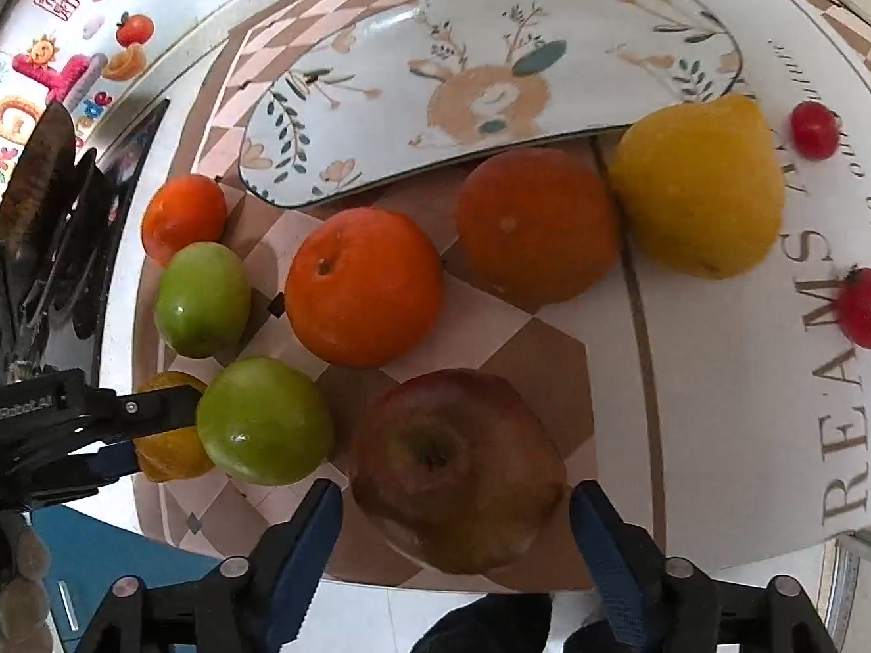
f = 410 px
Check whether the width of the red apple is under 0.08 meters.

yes

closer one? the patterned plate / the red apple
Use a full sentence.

Checking the patterned plate against the red apple, the one with less depth is the red apple.

